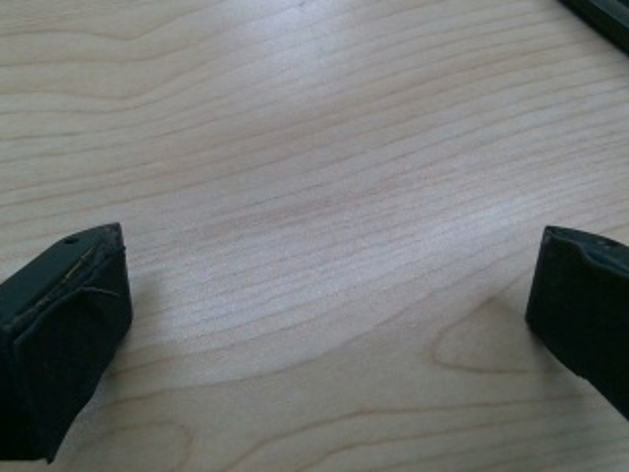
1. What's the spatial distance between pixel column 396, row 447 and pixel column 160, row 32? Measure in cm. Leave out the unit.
13.4
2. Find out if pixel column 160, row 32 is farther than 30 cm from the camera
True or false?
False
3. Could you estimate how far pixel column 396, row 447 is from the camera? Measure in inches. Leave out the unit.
3.4
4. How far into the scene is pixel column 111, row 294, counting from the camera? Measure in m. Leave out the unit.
0.074
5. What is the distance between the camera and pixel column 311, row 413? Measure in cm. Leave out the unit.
8.9
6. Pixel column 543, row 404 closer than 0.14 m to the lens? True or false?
True
